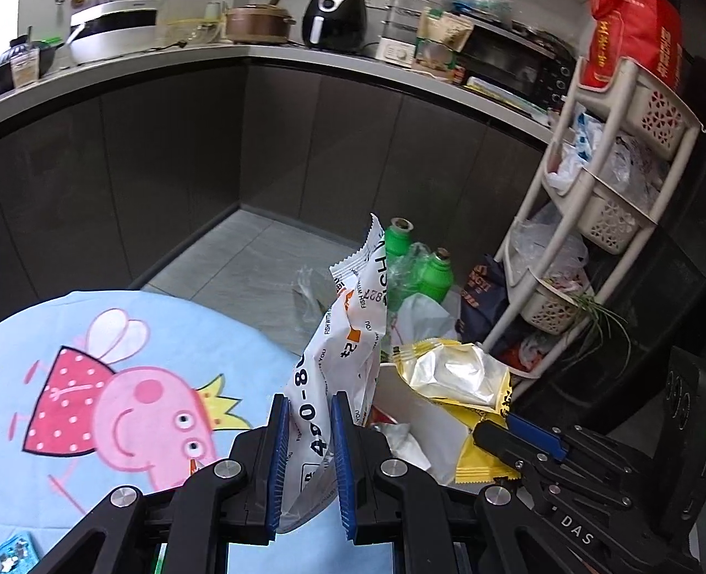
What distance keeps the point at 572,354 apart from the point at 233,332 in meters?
0.861

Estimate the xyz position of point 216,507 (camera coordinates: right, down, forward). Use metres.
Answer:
(-0.027, 0.045, 0.054)

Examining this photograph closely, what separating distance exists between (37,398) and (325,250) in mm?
1285

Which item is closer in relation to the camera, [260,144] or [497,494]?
[497,494]

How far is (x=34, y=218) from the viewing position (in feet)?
1.734

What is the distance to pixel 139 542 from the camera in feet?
0.149

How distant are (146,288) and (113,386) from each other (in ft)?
3.198

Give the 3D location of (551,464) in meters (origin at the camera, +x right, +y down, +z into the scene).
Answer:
(0.114, 0.092, 0.145)

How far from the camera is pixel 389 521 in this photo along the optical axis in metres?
0.060

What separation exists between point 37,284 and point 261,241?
0.942 m

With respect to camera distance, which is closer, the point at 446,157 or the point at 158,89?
the point at 158,89

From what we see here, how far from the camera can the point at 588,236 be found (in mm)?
625

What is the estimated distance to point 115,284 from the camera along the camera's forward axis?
0.917 metres

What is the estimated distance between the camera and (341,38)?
116.0 cm

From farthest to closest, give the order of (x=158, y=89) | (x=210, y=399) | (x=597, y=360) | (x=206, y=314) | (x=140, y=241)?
(x=140, y=241) → (x=158, y=89) → (x=597, y=360) → (x=206, y=314) → (x=210, y=399)

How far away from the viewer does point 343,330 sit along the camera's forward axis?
0.408ft

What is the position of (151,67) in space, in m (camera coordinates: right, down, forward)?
(-0.538, -0.655, 0.688)

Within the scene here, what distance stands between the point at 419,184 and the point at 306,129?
0.485 metres

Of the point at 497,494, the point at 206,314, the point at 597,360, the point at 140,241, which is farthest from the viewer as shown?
the point at 140,241

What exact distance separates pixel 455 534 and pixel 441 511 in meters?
0.011

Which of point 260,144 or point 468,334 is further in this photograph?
point 260,144

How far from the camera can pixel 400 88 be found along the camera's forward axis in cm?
103.3

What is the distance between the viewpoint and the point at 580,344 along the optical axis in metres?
0.751
